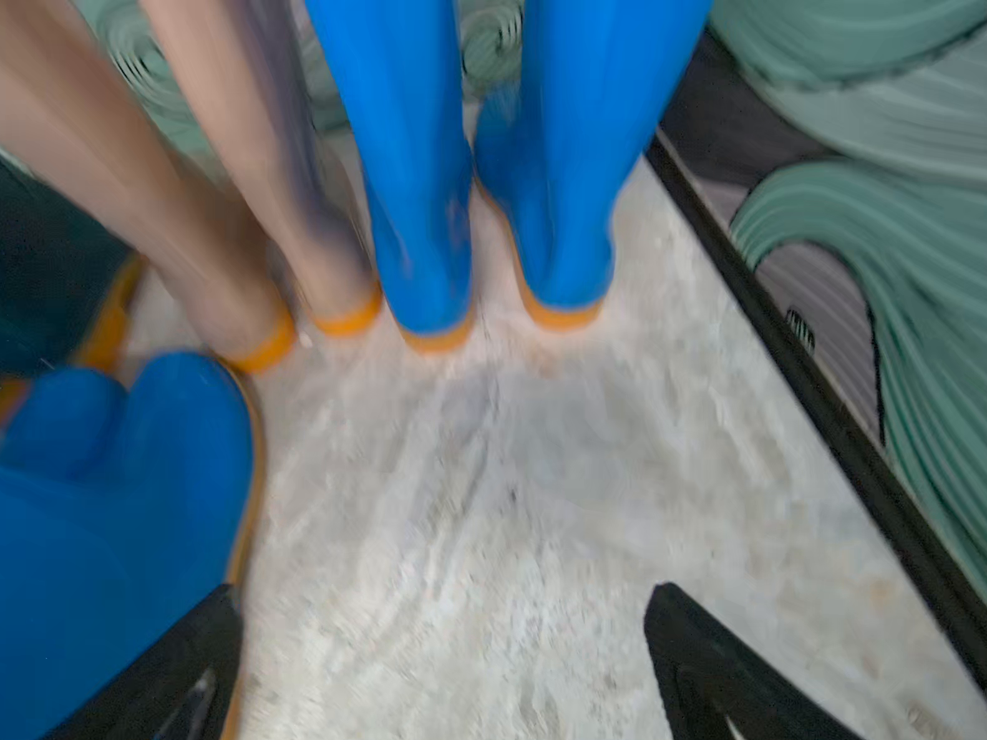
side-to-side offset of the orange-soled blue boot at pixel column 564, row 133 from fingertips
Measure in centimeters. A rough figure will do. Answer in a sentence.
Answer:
Laterally, the orange-soled blue boot at pixel column 564, row 133 lies away from the gripper tips by 6 cm right.
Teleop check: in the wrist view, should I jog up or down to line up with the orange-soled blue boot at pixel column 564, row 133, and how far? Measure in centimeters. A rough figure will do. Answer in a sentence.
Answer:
The TCP, moving up or down in the tool frame to center on the orange-soled blue boot at pixel column 564, row 133, needs to go 9 cm up.
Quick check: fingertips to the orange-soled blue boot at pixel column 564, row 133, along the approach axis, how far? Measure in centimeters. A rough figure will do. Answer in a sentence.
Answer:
The along-axis distance from the fingertips to the orange-soled blue boot at pixel column 564, row 133 works out to 16 cm.
